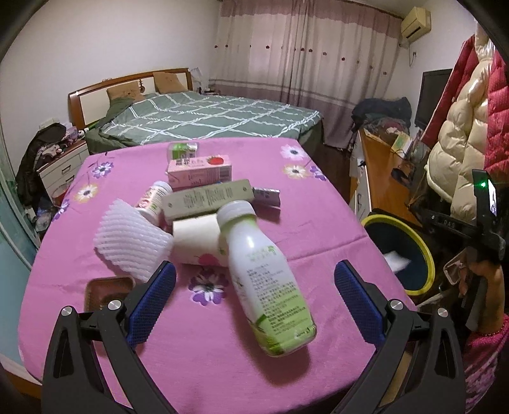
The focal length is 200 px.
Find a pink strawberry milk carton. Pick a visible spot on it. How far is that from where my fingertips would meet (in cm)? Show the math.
Where the fingertips would meet: at (252, 260), depth ≈ 13.1 cm
Pink strawberry milk carton: at (186, 173), depth ≈ 34.4 cm
Forward = object depth - fingertip depth = 34.4 - 13.1 = 21.3 cm
Right of the fingertips ≈ -12.2 cm
Down from the fingertips ≈ -10.2 cm
Straight-line distance = √(forward² + right² + down²) = √(21.3² + (-12.2)² + (-10.2)²) = 26.6 cm
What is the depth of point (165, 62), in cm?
199.4
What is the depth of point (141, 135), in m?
1.087
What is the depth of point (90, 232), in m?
0.247
